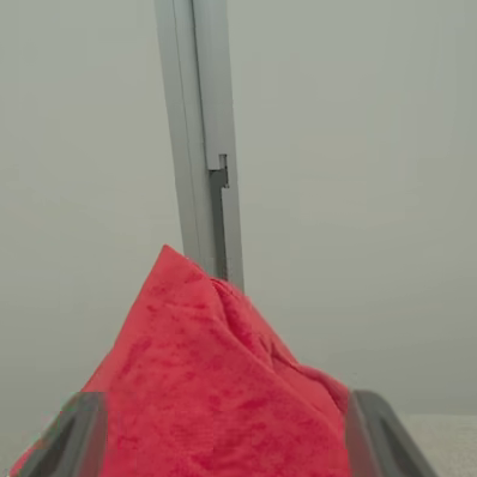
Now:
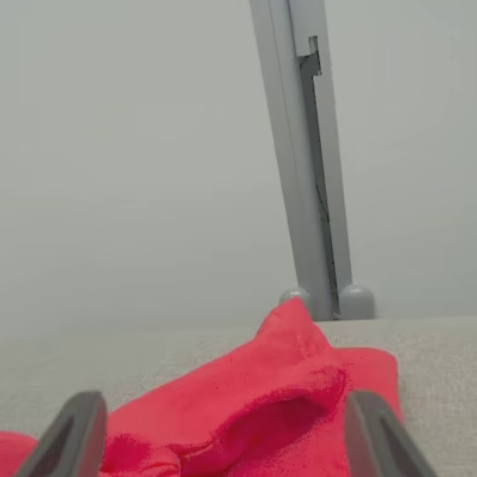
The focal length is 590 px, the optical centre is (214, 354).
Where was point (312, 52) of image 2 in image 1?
[221, 167]
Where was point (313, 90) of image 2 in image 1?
[221, 201]
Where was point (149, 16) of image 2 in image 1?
[71, 114]
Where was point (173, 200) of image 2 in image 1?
[80, 284]
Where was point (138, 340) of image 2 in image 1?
[40, 422]
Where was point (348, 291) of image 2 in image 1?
hidden
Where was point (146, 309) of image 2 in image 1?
[44, 389]
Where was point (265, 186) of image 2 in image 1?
hidden
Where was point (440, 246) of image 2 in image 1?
[328, 346]
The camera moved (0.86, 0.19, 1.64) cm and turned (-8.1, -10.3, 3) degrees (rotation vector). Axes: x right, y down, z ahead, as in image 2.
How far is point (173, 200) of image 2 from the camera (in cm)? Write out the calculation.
In image 1: (80, 284)
Lens distortion: small
Without the rotation = (80, 284) rotated by (8.1, 10.3, -3) degrees = (181, 205)
Disparity in x = 181 - 173 = 8 px, too small to triangulate
Estimated depth ≈ 68.1 cm
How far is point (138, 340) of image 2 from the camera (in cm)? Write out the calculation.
In image 1: (40, 422)
Lens distortion: small
Without the rotation = (40, 422) rotated by (8.1, 10.3, -3) degrees = (153, 343)
Disparity in x = 153 - 138 = 15 px
Pixels from centre = 153 - 214 = -61 px
Depth = (focal length · move right - pixels from centre · move ahead) / disparity = (590 · 0.86 - (-61) · 1.64) / 15 = (507.4 - (-100.04)) / 15 = 607.44 / 15 = 40.5 cm
